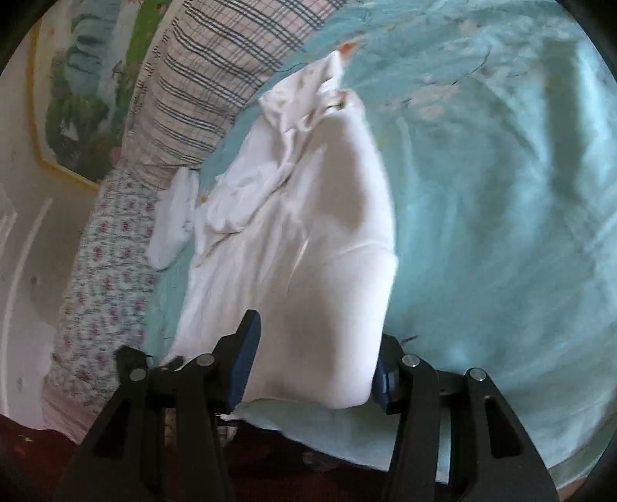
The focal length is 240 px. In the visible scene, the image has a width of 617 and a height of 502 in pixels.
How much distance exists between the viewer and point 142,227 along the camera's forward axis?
0.811m

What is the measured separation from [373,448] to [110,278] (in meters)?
0.902

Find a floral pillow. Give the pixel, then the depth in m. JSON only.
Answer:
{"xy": [104, 278], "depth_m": 0.605}

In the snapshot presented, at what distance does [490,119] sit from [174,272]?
0.849 meters

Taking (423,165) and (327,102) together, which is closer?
(423,165)

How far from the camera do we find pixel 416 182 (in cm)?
11.4

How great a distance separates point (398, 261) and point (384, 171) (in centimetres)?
6.0

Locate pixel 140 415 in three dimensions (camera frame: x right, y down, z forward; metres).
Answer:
(-0.048, 0.046, 0.045)

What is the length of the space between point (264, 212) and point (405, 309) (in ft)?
0.746

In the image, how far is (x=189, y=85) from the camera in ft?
1.578

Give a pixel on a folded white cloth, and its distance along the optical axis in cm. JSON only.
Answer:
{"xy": [174, 224], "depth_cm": 70.0}

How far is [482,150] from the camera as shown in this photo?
0.086 metres

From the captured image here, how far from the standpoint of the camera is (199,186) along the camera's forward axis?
76.1cm

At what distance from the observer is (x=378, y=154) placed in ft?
0.487

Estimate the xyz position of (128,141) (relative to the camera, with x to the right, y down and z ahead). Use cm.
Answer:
(-77.5, -48.9, 73.2)

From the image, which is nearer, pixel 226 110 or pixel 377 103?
pixel 377 103

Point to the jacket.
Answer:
(309, 247)

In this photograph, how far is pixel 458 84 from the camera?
0.110 m

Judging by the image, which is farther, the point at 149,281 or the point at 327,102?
the point at 149,281

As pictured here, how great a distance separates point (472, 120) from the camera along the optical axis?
9.4 centimetres

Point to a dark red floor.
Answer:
(270, 475)
